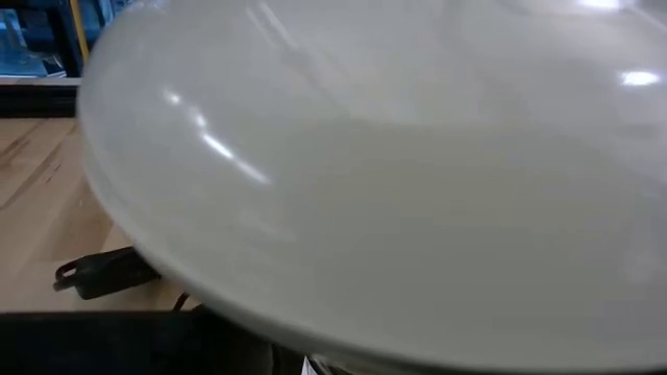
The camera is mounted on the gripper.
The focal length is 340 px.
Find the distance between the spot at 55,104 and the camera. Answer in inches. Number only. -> 17
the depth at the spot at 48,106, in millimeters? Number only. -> 425
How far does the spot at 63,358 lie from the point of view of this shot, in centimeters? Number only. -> 4
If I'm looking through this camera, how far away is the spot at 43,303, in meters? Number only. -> 0.20
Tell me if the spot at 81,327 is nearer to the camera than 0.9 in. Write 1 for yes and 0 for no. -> 0
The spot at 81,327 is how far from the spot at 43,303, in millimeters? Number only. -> 231
